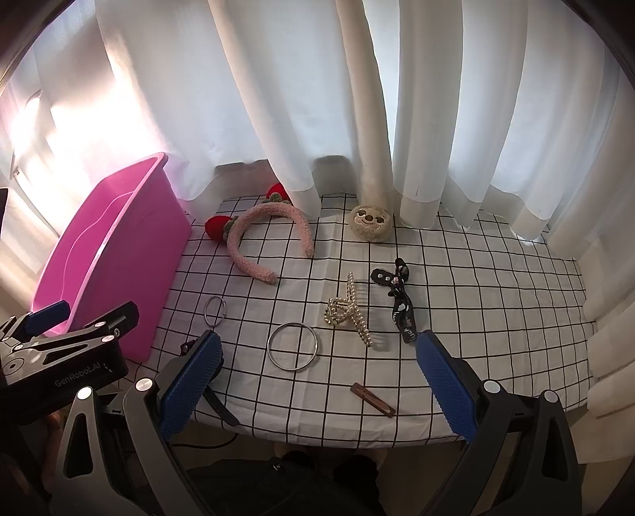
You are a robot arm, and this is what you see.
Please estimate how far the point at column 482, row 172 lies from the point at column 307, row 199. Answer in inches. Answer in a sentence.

The actual distance between the point at column 482, row 172 and the point at column 307, row 199 is close to 11.8 inches.

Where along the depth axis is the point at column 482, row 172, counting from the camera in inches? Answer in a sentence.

The camera is separated from the point at column 482, row 172 by 11.8 inches.

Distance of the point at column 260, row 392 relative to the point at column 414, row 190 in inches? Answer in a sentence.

The distance of the point at column 414, row 190 from the point at column 260, row 392 is about 14.6 inches.

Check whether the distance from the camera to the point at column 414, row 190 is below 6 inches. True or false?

False

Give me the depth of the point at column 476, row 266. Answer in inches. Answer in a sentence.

The camera is separated from the point at column 476, row 266 by 14.2 inches.

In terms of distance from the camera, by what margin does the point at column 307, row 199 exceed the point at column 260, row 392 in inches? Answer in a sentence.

Compared with the point at column 260, row 392, the point at column 307, row 199 is farther from the lens by 4.6 inches.

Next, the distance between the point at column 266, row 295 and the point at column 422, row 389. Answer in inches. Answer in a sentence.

Taking depth into account, the point at column 266, row 295 and the point at column 422, row 389 are 10.5 inches apart.

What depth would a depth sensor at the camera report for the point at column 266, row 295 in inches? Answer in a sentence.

The camera sees the point at column 266, row 295 at a depth of 14.7 inches.

